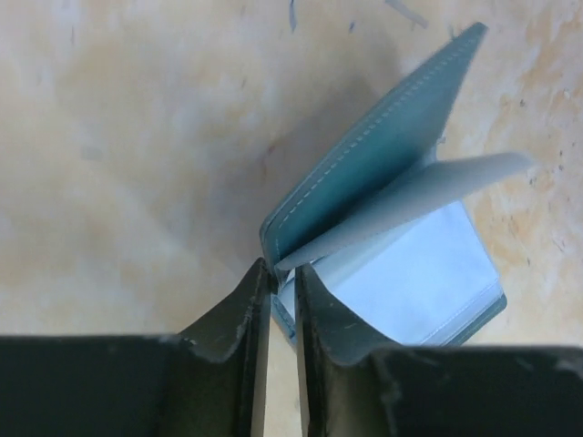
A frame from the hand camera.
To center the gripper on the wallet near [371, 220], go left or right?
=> right
